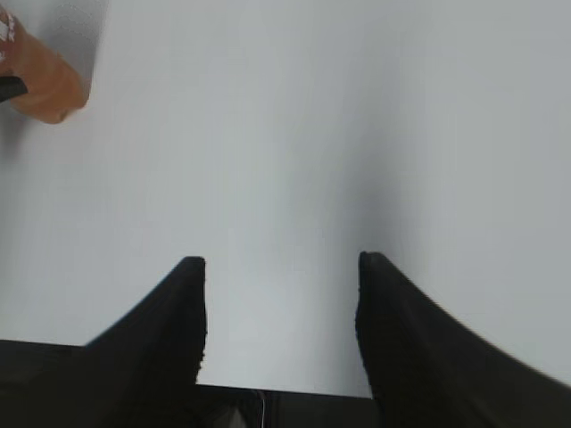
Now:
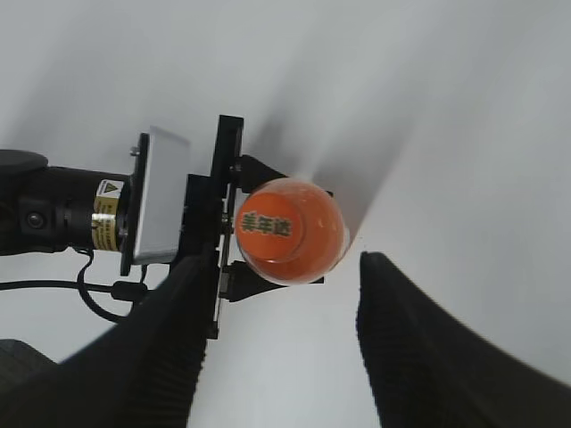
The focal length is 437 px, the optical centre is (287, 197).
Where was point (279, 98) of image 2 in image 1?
out of view
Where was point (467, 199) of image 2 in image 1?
[179, 0]
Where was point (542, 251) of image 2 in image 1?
[252, 20]
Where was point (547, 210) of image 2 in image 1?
out of view
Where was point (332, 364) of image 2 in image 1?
[114, 189]
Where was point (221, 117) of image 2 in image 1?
out of view
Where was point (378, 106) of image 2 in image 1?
out of view
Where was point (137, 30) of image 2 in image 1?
out of view
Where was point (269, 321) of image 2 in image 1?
[42, 178]
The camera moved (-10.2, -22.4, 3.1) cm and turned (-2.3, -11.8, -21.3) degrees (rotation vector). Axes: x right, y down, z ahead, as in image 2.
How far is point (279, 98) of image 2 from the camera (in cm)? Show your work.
Match in image 1: out of view, so can't triangulate
Depth ≈ 44.9 cm
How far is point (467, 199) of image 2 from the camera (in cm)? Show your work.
Match in image 1: (179, 0)
Lens distortion: small
Without the rotation = (179, 0) rotated by (2.3, 11.8, 21.3) degrees = (350, -28)
Shift in y = -28 − 199 = -227 px
Pixels from centre = -28 − 197 = -225 px
Depth = (focal length × move down − pixels from centre × move ahead) ÷ shift = (437 × (-22.4) − (-225) × 3.1) ÷ (-227) = (-9788.8 − (-697.5)) ÷ (-227) = -9091.3 ÷ (-227) = 40.0 cm
